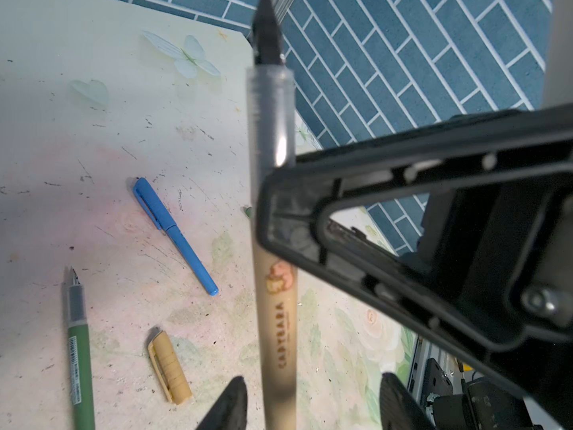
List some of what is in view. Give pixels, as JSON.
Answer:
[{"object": "golden-brown pen", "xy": [276, 300]}]

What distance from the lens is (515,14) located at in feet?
1.343

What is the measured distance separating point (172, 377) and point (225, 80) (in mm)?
429

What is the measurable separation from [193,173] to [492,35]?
530mm

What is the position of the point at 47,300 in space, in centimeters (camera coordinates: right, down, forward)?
(-17.5, 5.9, 21.5)

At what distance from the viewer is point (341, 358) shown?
34.9cm

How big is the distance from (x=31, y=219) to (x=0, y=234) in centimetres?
2.0

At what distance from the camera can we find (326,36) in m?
0.582

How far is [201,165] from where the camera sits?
36.3 cm

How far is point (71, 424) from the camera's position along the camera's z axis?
7.45 inches

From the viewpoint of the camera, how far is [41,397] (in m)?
0.189

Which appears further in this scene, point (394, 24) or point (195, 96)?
point (394, 24)

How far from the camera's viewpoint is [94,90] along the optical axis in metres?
0.325

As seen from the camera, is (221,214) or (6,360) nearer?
(6,360)

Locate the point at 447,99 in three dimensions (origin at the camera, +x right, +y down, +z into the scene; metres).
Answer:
(0.314, -0.209, 0.496)

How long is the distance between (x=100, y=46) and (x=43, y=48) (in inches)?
2.38

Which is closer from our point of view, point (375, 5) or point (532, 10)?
point (532, 10)

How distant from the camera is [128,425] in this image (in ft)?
0.670
